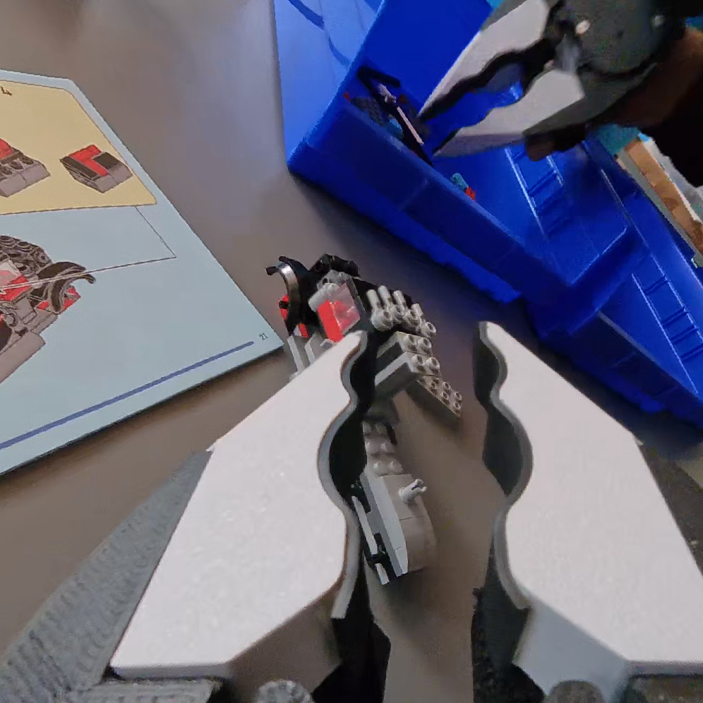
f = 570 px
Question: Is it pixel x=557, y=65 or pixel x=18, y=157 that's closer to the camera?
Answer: Pixel x=18, y=157

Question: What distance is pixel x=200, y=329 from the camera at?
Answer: 20.4 cm

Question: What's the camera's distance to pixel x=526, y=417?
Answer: 9.7 cm

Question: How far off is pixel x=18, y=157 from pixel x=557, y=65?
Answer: 32.4 cm

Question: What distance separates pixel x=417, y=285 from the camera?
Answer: 34.1 cm

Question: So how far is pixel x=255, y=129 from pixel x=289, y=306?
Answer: 14.3 cm

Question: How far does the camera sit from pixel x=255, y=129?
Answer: 31.9 cm

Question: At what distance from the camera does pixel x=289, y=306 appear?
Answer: 22.0 cm

